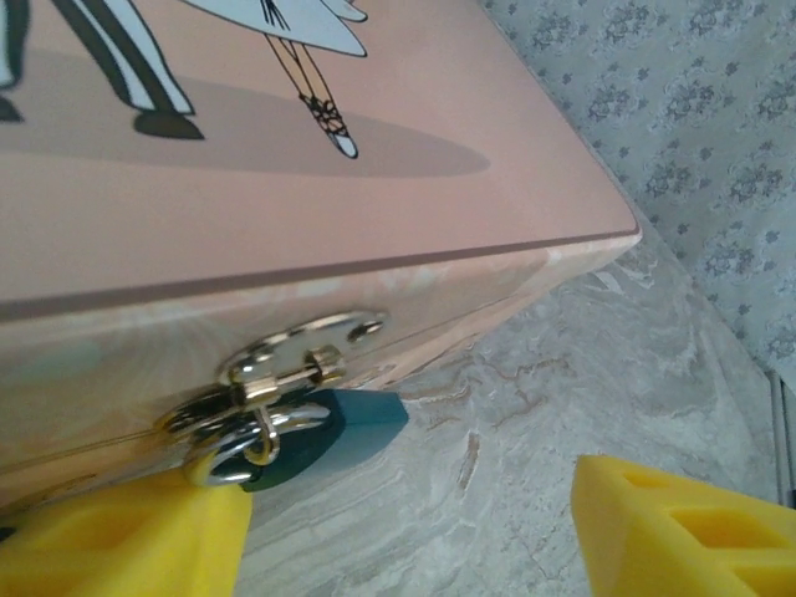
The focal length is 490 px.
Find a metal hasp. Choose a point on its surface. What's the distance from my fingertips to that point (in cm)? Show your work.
Where the fingertips would meet: at (405, 479), depth ≈ 9.3 cm
Metal hasp: at (258, 403), depth ≈ 6.6 cm
Forward = object depth - fingertip depth = 6.6 - 9.3 = -2.7 cm
Right of the fingertips ≈ -2.0 cm
Down from the fingertips ≈ -2.0 cm
Straight-line distance = √(forward² + right² + down²) = √((-2.7)² + (-2.0)² + (-2.0)²) = 3.9 cm
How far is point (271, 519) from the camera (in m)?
0.123
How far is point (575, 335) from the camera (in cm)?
28.4
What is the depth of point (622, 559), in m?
0.073
